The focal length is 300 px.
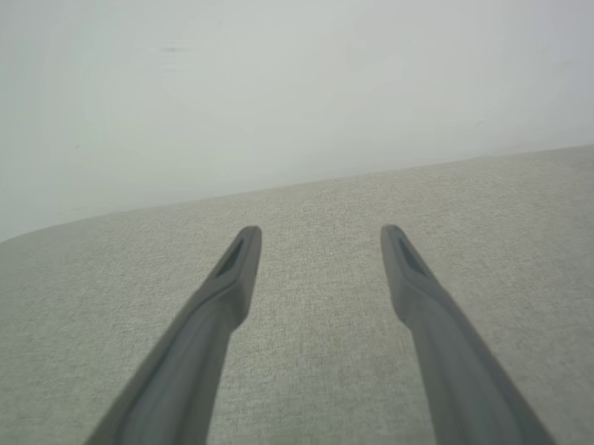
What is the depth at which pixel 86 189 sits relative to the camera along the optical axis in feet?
1.916

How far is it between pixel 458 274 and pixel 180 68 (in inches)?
19.07

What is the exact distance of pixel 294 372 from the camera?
16.4 centimetres

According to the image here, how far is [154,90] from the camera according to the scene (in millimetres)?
491

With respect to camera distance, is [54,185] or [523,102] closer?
[523,102]

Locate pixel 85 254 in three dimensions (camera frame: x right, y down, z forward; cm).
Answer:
(-20.9, 3.1, 32.0)

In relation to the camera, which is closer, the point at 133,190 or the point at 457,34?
the point at 457,34

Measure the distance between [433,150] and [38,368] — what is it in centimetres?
58.8

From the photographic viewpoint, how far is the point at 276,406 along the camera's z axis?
152 mm

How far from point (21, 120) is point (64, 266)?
37.5cm

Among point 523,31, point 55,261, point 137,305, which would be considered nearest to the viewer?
point 137,305

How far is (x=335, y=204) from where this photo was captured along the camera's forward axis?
0.309 metres

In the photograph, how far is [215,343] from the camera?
0.076 m

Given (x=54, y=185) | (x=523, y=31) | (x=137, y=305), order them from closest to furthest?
(x=137, y=305)
(x=523, y=31)
(x=54, y=185)

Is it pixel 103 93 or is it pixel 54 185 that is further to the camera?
pixel 54 185

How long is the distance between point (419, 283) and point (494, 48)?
56.7 centimetres

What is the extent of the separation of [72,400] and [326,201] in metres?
0.242

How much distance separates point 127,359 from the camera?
19.4cm

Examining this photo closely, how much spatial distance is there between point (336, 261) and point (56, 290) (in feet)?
0.782

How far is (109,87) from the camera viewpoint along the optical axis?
1.603 feet

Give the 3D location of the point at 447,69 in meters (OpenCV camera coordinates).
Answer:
(0.250, -0.257, 0.468)

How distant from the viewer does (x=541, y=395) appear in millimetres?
127

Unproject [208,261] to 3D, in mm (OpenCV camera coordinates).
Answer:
(-73, 32, 263)
